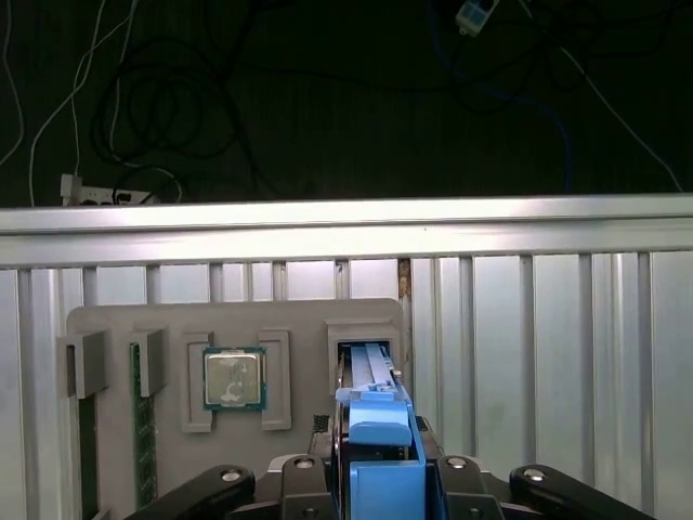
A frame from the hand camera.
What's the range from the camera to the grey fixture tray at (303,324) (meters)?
0.266 meters

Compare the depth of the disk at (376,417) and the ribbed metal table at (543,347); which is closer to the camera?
the disk

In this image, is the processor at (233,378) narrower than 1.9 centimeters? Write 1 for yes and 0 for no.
0

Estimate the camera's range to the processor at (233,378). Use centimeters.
25.4 centimeters

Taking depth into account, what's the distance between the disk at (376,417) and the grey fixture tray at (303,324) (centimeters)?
14.6 centimeters

